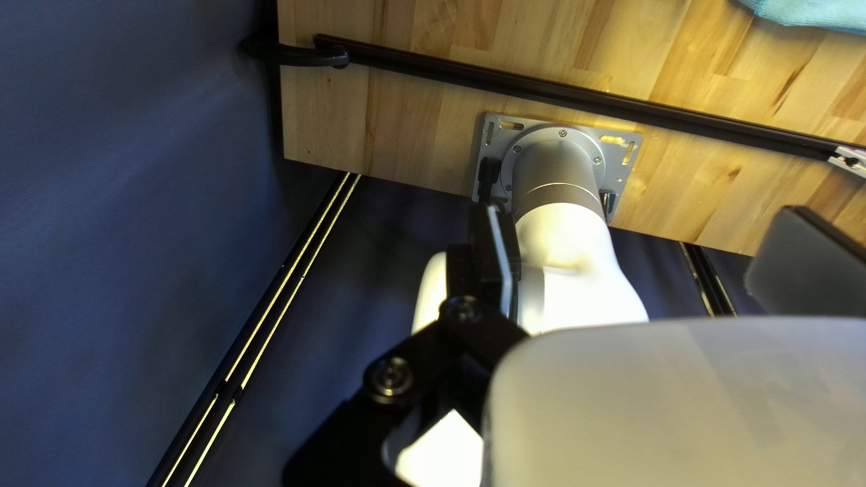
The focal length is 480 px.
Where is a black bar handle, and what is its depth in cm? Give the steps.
Location: (266, 49)
Edges: (239, 45), (349, 60)
Apparent size = sqrt((349 - 239)**2 + (60 - 45)**2) = 111 px
Real size ~ 12.0 cm
Depth = focal length * real size / apparent size = 480 * 12.0 / 111 = 51.9 cm
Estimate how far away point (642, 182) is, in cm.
58.3
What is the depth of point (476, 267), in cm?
11.4
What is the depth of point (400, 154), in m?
0.611
